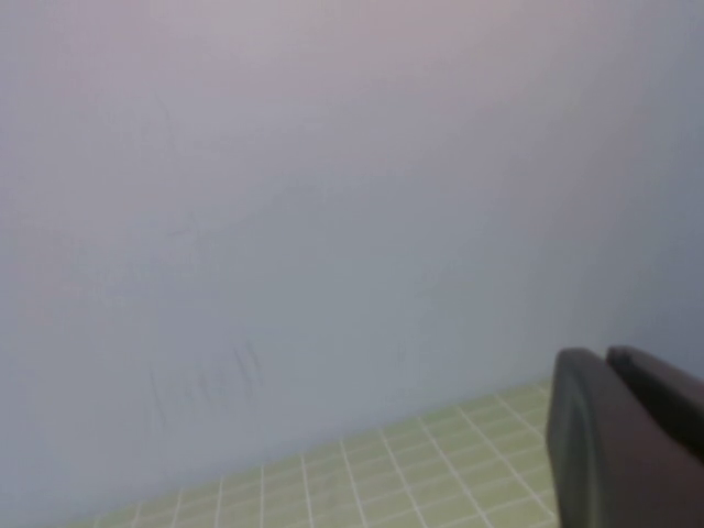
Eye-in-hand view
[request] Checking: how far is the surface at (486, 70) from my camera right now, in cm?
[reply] 73.6
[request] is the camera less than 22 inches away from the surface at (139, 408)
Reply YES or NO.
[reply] NO
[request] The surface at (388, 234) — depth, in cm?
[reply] 77.4
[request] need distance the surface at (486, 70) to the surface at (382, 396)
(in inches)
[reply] 15.9
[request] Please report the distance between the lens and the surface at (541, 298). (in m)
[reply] 0.834
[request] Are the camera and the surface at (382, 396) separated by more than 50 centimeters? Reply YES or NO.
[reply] YES
